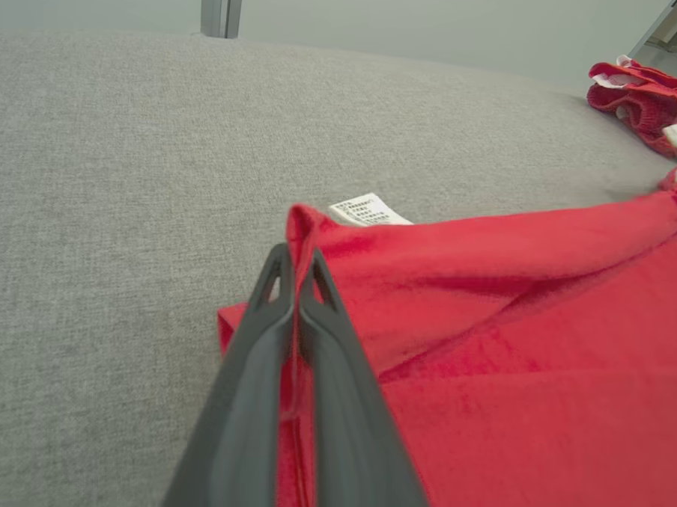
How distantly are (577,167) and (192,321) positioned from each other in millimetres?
314

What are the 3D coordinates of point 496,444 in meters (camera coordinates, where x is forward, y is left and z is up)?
(0.146, -0.058, -0.071)

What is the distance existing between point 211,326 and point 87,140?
0.400ft

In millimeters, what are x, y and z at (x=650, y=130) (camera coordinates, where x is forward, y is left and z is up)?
(405, -320, 127)

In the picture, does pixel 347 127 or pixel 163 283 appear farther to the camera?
pixel 347 127

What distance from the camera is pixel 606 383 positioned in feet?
0.593

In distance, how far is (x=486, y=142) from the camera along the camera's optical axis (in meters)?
0.288

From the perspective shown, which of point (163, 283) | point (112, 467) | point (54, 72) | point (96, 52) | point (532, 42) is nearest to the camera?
point (112, 467)

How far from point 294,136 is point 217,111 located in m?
0.051

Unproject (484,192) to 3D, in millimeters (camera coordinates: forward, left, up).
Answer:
(242, -91, 39)

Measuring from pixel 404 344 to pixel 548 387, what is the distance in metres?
0.071

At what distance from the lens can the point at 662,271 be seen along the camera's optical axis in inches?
9.74

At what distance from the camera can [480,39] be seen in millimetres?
735

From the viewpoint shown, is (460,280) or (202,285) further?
(460,280)

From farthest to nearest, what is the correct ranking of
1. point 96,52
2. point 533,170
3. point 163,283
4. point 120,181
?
point 533,170
point 96,52
point 120,181
point 163,283

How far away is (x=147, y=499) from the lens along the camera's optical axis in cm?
9.9

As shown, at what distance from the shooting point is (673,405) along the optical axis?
0.186 meters

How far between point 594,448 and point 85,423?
0.622ft

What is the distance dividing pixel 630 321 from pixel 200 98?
275mm

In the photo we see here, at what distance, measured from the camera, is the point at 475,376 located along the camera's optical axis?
6.30 inches

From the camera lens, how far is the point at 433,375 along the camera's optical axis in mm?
154

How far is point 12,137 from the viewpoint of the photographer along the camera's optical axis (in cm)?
15.3

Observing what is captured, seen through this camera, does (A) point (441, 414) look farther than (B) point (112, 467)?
Yes
